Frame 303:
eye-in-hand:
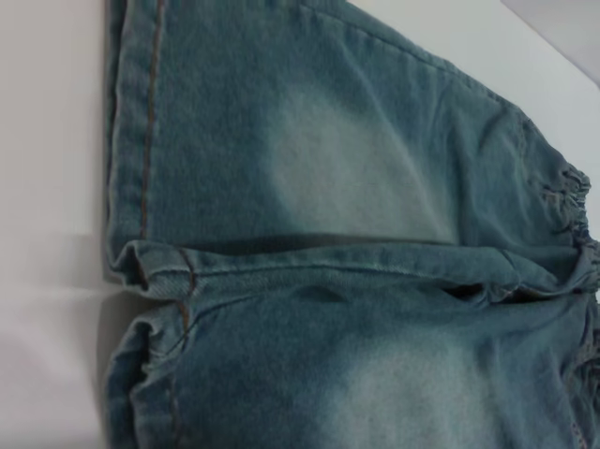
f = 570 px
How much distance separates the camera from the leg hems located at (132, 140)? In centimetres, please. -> 21.8 cm
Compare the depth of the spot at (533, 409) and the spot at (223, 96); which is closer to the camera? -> The spot at (223, 96)
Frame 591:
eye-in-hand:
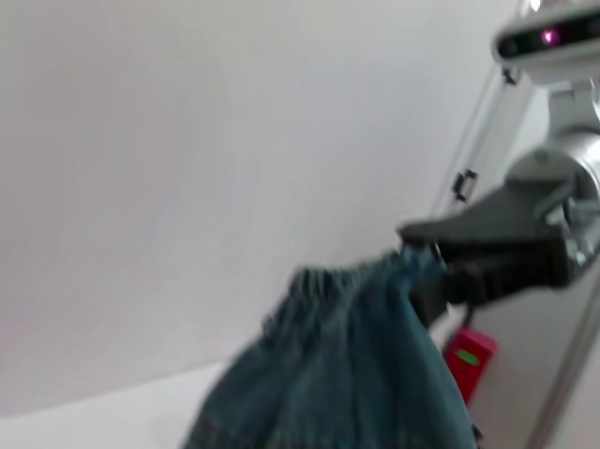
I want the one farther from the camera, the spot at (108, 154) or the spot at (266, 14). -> The spot at (266, 14)
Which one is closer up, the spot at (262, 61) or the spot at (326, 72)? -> The spot at (262, 61)
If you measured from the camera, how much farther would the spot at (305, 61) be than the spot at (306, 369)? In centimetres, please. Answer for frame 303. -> 5.9 cm
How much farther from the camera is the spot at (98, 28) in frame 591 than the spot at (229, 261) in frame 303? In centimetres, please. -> 17.3 cm
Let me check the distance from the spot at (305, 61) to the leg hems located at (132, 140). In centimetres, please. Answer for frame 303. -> 12.7 cm
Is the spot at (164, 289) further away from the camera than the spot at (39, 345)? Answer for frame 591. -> Yes
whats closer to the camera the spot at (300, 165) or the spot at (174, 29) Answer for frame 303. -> The spot at (174, 29)
